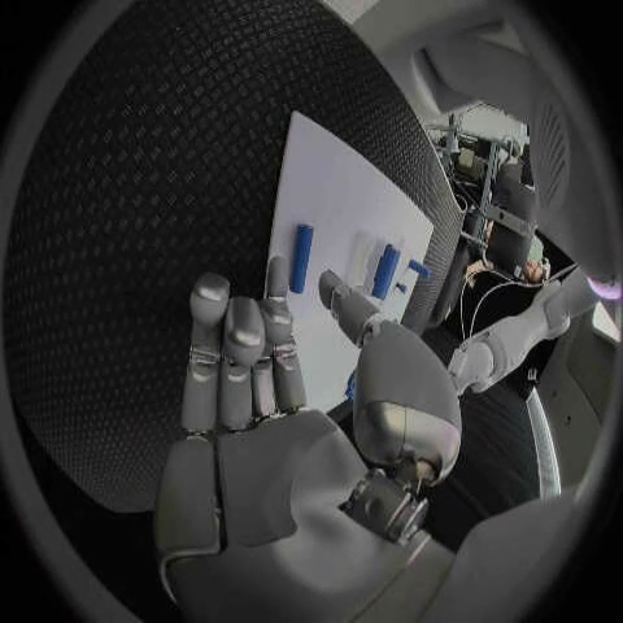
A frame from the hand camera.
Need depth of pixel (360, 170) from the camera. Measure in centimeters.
16.2 cm
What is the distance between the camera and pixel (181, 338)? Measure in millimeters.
132 mm
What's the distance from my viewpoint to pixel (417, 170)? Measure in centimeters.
22.2 cm
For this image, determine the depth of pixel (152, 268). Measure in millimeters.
98 mm
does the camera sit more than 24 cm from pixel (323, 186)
No
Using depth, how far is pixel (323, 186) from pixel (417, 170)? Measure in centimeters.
20.7 cm
